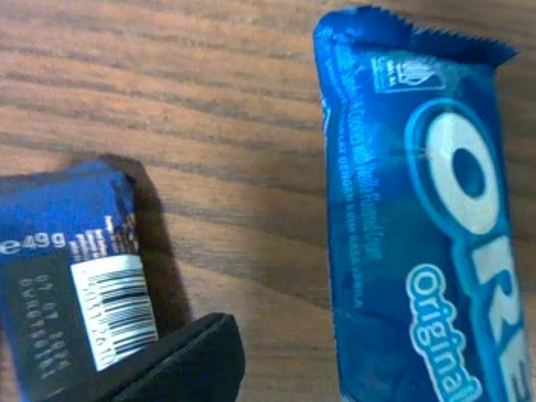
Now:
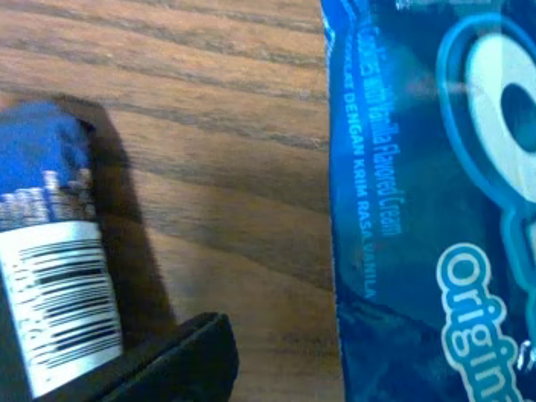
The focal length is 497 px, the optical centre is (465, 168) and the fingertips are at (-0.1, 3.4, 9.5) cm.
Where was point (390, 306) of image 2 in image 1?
[372, 311]
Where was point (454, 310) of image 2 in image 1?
[419, 312]
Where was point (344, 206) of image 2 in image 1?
[339, 239]
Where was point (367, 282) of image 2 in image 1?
[356, 295]
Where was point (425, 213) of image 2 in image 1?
[397, 243]
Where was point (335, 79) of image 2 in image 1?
[332, 146]
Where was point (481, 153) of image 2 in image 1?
[438, 199]
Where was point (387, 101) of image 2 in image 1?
[370, 162]
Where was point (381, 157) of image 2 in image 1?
[366, 203]
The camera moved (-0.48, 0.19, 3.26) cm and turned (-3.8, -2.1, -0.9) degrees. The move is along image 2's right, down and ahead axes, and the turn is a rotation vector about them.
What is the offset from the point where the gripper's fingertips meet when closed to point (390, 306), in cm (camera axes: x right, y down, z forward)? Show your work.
Same point in image 1: (372, 311)
Lens distortion: small
Corrected for the turn = (372, 311) rotated by (3.8, 2.1, 0.9) degrees = (390, 274)
Shift in y = 274 - 306 = -32 px
Pixels from centre = 274 - 168 = 106 px
Depth = (focal length * move down - pixels from centre * move ahead) / shift = (497 * 0.19 - 106 * 3.26) / (-32) = (94.43 - 345.56) / (-32) = -251.13 / (-32) = 7.8 cm
Right of the camera = (x - centre x) * depth / focal length = (390 - 465) * 7.8 / 497 = -1.2 cm
Down from the camera = (y - centre y) * depth / focal length = (306 - 168) * 7.8 / 497 = 2.2 cm
Offset = (right, down, depth) - fingertips = (-1.2, 2.2, 7.8) - (-0.1, 3.4, 9.5) = (-1.1, -1.2, -1.7) cm
Between the fingers? maybe
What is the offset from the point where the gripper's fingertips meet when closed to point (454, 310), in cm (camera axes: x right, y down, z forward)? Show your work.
Same point in image 1: (419, 312)
Lens distortion: small
Corrected for the turn = (419, 312) rotated by (3.8, 2.1, 0.9) degrees = (436, 276)
Shift in y = 276 - 310 = -34 px
Pixels from centre = 276 - 168 = 108 px
Depth = (focal length * move down - pixels from centre * move ahead) / shift = (497 * 0.19 - 108 * 3.26) / (-34) = (94.43 - 352.08) / (-34) = -257.65 / (-34) = 7.6 cm
Right of the camera = (x - centre x) * depth / focal length = (454 - 465) * 7.6 / 497 = -0.2 cm
Down from the camera = (y - centre y) * depth / focal length = (310 - 168) * 7.6 / 497 = 2.2 cm
Offset = (right, down, depth) - fingertips = (-0.2, 2.2, 7.6) - (-0.1, 3.4, 9.5) = (-0.1, -1.2, -1.9) cm
Between the fingers? no
